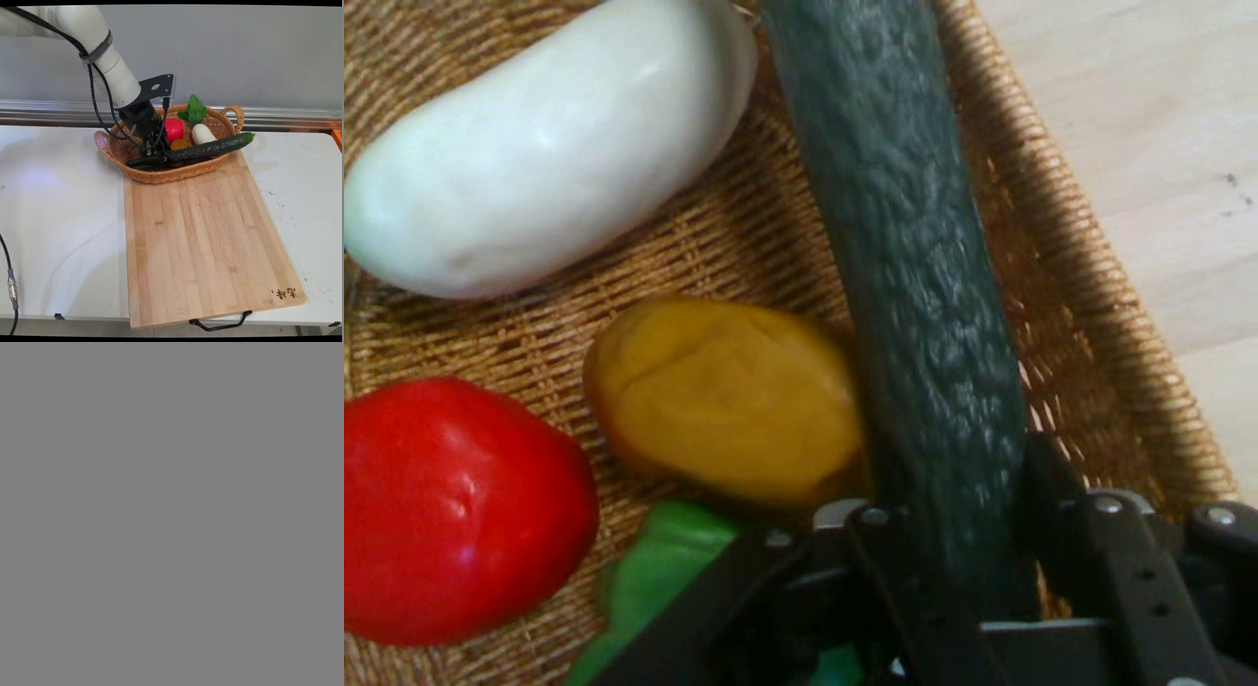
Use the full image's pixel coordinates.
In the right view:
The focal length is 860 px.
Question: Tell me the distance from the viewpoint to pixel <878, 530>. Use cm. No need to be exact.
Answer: 13 cm, roughly.

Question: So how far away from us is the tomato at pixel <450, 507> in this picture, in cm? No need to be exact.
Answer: Maybe 21 cm.

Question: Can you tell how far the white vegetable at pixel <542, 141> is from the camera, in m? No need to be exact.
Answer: It's roughly 0.23 m from the lens.

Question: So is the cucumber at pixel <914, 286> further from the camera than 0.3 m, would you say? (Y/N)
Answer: N

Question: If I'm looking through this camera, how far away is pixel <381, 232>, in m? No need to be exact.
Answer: Somewhere near 0.23 m.

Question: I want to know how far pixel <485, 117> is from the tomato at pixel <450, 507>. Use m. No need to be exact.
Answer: Roughly 0.10 m in a straight line.

